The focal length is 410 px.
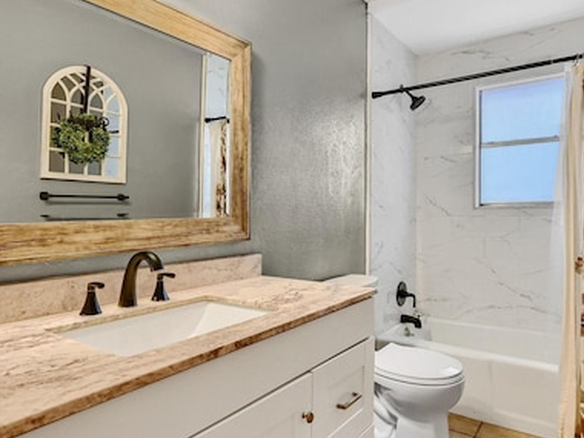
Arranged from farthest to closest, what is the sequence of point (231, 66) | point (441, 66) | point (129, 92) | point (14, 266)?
point (441, 66)
point (231, 66)
point (129, 92)
point (14, 266)

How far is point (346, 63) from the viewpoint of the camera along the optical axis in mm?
2268

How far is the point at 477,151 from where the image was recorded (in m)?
2.82

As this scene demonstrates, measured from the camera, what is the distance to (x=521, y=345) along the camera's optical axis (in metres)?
2.63

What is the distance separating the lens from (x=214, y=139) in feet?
5.12

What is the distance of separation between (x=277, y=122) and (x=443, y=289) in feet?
6.32

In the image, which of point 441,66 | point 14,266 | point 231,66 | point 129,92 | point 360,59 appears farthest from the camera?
point 441,66

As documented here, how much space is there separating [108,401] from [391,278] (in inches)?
89.7

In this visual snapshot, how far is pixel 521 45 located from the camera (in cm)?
268

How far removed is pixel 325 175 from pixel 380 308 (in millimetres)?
995

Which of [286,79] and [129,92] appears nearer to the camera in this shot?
[129,92]

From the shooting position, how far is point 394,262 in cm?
278

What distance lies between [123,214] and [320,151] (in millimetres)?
1072

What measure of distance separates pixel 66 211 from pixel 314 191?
113cm

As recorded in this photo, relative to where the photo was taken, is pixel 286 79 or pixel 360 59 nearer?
pixel 286 79

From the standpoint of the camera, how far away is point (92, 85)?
123 centimetres

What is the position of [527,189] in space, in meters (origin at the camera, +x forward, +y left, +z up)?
(2.69, -1.64, 0.20)

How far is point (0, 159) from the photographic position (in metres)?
1.06

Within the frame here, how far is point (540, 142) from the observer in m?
2.66

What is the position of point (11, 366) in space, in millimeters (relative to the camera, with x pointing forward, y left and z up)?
(749, 475, -252)

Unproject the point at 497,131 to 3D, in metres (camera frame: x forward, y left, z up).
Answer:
(2.83, -1.49, 0.63)

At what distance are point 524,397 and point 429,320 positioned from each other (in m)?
0.95

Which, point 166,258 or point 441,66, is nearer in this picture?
point 166,258
